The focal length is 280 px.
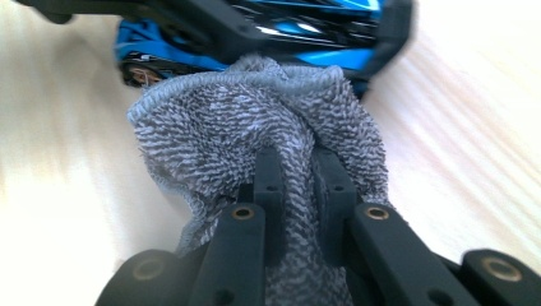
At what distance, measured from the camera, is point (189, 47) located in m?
0.132

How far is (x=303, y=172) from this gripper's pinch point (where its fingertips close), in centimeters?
2.7

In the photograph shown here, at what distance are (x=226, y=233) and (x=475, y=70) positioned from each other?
14.2cm

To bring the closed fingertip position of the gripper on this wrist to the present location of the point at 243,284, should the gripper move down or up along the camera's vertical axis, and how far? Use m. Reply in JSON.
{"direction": "down", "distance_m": 0.017}

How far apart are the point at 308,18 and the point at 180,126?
0.076 m

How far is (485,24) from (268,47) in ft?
0.378

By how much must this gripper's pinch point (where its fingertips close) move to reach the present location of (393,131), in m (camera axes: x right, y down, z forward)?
(0.048, -0.016, 0.014)

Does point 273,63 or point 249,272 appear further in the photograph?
point 273,63

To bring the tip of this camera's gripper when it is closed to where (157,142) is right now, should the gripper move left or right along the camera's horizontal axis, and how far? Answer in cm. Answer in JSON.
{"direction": "left", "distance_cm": 4.4}

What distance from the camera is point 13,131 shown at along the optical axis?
0.523 feet

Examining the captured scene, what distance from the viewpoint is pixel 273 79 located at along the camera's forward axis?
9.2cm

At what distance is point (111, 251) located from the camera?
124 millimetres

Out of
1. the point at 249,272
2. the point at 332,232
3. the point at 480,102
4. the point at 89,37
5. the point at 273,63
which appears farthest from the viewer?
the point at 89,37

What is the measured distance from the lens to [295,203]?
0.265ft

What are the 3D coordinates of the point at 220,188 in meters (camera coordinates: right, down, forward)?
(-0.016, 0.011, 0.090)

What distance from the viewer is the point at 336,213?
2.88 inches

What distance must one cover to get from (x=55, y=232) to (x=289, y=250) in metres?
0.121

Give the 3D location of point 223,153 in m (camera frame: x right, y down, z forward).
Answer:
(-0.015, 0.000, 0.091)

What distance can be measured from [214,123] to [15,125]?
0.148 meters

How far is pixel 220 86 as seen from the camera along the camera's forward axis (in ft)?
0.301

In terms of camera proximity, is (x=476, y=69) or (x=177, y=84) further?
(x=476, y=69)

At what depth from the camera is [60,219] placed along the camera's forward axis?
0.134 metres

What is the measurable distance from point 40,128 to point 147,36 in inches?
3.32

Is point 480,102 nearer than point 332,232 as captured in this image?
No

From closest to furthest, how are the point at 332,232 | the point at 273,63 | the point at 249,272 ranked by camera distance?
the point at 249,272, the point at 332,232, the point at 273,63

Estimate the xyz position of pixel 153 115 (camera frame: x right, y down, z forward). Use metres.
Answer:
(-0.036, -0.011, 0.085)

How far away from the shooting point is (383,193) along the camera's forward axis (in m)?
0.093
